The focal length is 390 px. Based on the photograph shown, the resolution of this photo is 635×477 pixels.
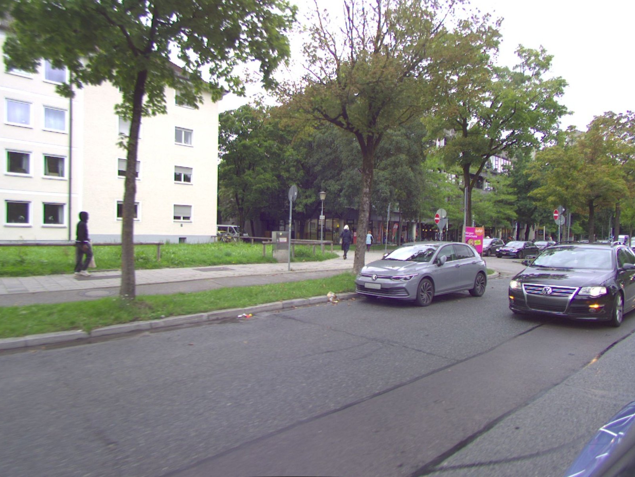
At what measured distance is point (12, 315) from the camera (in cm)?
634

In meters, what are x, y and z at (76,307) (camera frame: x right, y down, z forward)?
(-4.35, 1.19, 6.90)

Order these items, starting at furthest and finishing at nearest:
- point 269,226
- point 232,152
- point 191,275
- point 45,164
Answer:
1. point 269,226
2. point 232,152
3. point 45,164
4. point 191,275

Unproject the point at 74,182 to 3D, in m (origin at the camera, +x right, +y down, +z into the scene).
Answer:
(-15.97, -3.54, 25.01)

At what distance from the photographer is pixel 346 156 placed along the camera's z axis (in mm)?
31885

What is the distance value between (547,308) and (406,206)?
26.3 meters

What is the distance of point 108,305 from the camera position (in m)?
7.00

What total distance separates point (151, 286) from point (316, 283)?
14.1ft

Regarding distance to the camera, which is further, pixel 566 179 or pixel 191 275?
pixel 566 179

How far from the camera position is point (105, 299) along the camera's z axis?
7278 mm

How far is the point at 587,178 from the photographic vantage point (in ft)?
80.8

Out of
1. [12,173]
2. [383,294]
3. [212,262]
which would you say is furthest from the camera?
[12,173]

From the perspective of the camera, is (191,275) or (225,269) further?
(225,269)

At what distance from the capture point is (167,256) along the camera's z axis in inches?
562

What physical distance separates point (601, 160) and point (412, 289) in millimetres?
28062

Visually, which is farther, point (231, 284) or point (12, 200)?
point (12, 200)

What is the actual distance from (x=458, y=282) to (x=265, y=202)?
94.8ft

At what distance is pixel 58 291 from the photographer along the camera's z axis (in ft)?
27.9

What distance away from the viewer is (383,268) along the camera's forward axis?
942 centimetres

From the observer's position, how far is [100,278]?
10531mm

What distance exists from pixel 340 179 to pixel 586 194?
17.5 metres

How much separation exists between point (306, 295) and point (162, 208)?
23.1m

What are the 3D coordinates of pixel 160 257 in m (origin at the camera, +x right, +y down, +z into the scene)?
(-5.55, 0.66, 13.61)
